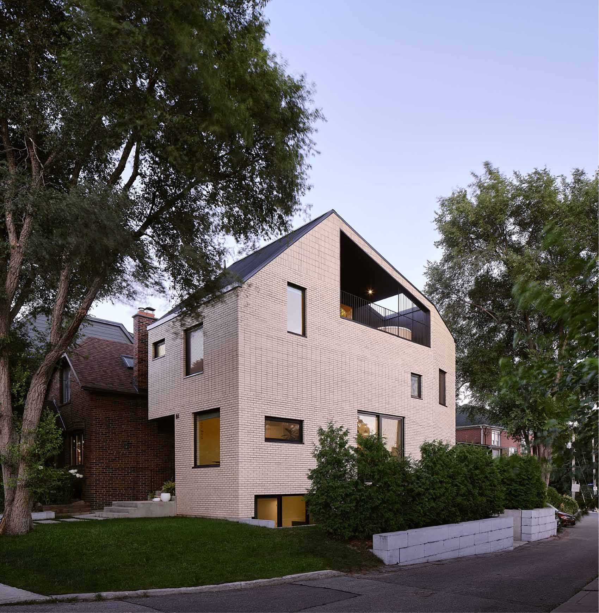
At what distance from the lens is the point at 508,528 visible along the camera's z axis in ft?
53.8

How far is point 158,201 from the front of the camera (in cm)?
1431

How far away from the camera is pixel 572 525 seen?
2634 centimetres

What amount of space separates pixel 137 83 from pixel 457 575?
1201 cm

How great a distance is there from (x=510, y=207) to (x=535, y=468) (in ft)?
50.5

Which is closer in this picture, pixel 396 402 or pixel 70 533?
pixel 70 533

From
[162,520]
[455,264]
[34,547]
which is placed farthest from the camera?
[455,264]

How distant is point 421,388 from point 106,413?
479 inches

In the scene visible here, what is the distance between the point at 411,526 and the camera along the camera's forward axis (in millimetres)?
13156

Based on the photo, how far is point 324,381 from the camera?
60.3 feet

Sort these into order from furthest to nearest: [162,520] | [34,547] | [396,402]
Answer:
1. [396,402]
2. [162,520]
3. [34,547]

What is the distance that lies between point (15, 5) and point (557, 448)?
44.5 feet

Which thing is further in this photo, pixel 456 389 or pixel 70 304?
pixel 456 389

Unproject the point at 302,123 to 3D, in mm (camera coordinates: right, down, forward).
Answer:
(71, -4363, 13609)

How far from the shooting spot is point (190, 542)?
11.6 m

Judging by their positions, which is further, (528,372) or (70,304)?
(70,304)

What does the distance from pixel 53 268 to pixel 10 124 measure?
4033 millimetres

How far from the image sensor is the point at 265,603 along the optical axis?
829 cm

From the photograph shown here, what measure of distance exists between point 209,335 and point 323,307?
390 cm

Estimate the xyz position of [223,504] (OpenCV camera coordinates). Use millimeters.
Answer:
(-2099, 5484, 15828)

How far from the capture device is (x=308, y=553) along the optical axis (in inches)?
450

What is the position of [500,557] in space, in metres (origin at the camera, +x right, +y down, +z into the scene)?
(5.05, 6.30, 14.38)

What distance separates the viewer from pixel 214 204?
555 inches
